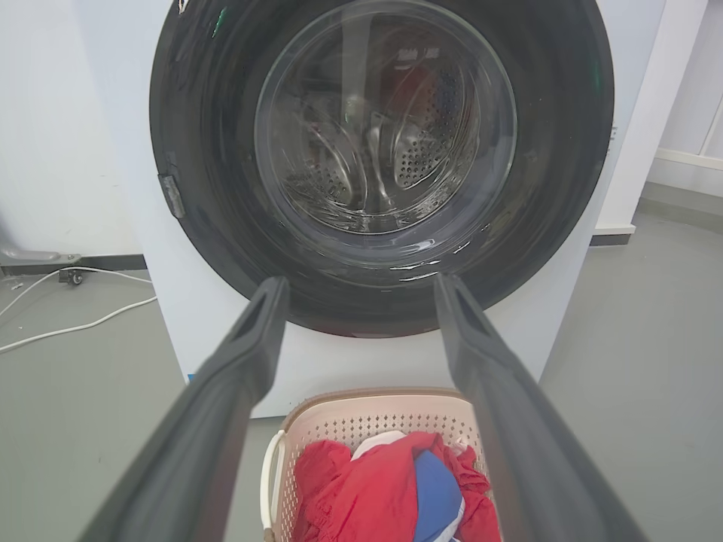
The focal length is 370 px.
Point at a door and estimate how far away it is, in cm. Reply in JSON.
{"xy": [201, 150], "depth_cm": 38.1}
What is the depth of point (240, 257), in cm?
44.0
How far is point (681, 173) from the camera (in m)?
1.65
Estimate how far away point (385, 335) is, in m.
0.51
